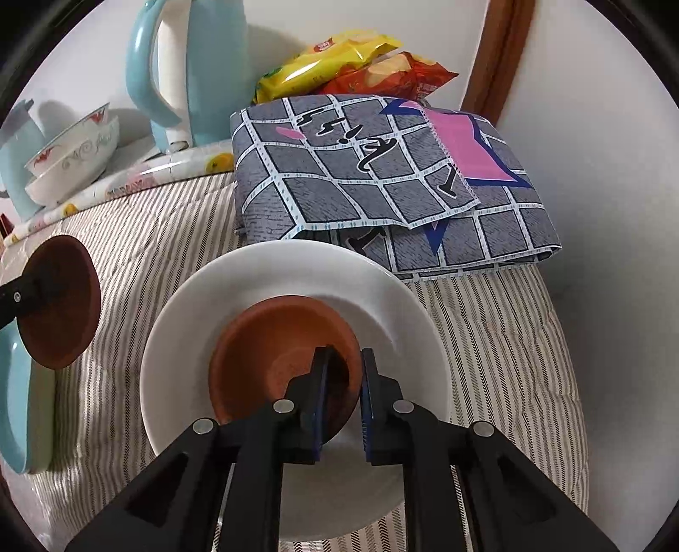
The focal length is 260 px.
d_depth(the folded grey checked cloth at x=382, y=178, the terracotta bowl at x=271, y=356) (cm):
6.4
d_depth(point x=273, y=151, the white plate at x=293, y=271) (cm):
3.0
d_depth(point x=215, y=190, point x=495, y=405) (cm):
7.7
